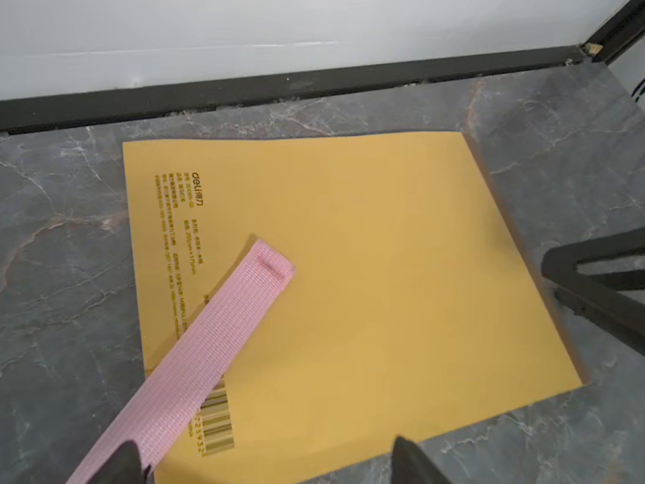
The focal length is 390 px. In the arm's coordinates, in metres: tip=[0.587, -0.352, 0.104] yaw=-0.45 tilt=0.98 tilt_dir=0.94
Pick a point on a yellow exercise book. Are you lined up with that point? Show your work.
Yellow exercise book: pixel (349, 289)
Where the gripper would land if lowered straight down: (211, 458)
Offset right in the image ≈ 0.073 m
Offset up in the image ≈ 0.079 m
Image right, in the arm's axes = (cos(yaw), sin(yaw)) = (cos(-0.45), sin(-0.45)) = (0.900, -0.435)
Image up, in the arm's axes = (-sin(yaw), cos(yaw)) = (0.435, 0.900)
Move = offset right * image right + offset up * image up = 0.073 * (0.900, -0.435) + 0.079 * (0.435, 0.900) = (0.100, 0.039) m
Goal = tip + move = (0.587, -0.352) + (0.100, 0.039) = (0.687, -0.313) m
Length of the move = sqrt(0.100^2 + 0.039^2) = 0.107 m
Lined up (within 0.02 m)? 0.107 >= 0.02, so no
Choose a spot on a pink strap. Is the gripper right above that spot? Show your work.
Pink strap: pixel (216, 331)
Where the gripper would land if lowered straight down: (211, 458)
Offset right in the image ≈ -0.002 m
Offset up in the image ≈ 0.051 m
Image right, in the arm's axes = (cos(yaw), sin(yaw)) = (cos(-0.45), sin(-0.45)) = (0.900, -0.435)
Image up, in the arm's axes = (-sin(yaw), cos(yaw)) = (0.435, 0.900)
Move = offset right * image right + offset up * image up = -0.002 * (0.900, -0.435) + 0.051 * (0.435, 0.900) = (0.020, 0.047) m
Goal = tip + move = (0.587, -0.352) + (0.020, 0.047) = (0.607, -0.305) m
Length of the move = sqrt(0.020^2 + 0.047^2) = 0.051 m
Lined up (within 0.02 m)? 0.051 >= 0.02, so no
